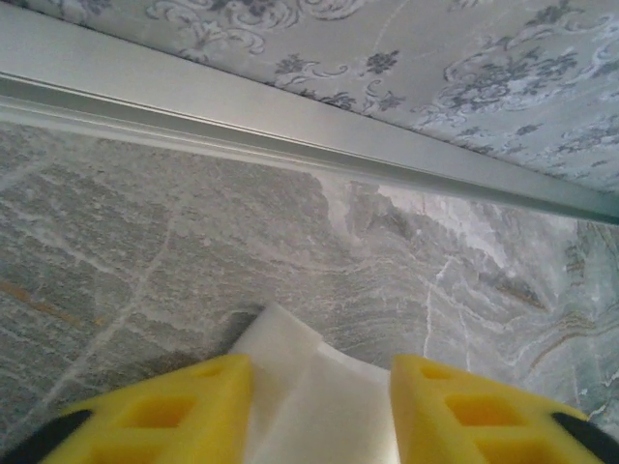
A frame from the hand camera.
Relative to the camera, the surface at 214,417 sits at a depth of 6.6 cm.
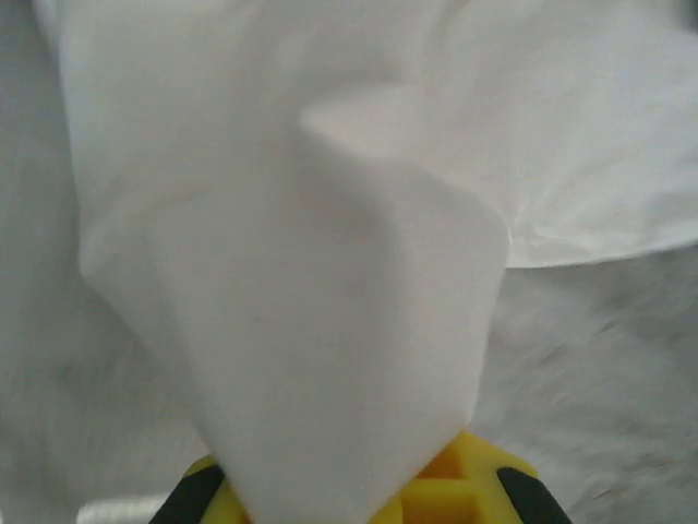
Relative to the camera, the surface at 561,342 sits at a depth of 32.3 cm.
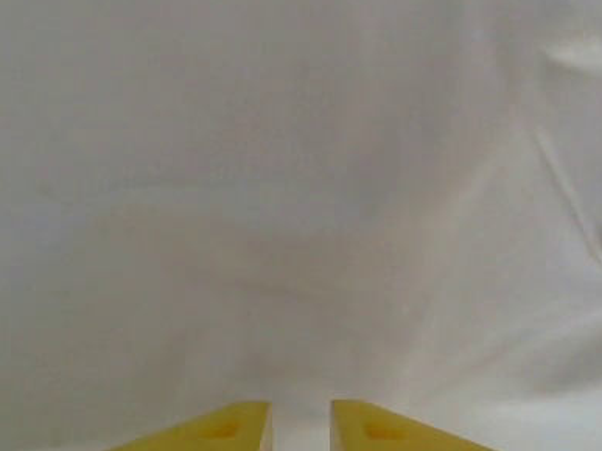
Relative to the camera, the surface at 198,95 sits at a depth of 12.9 cm.
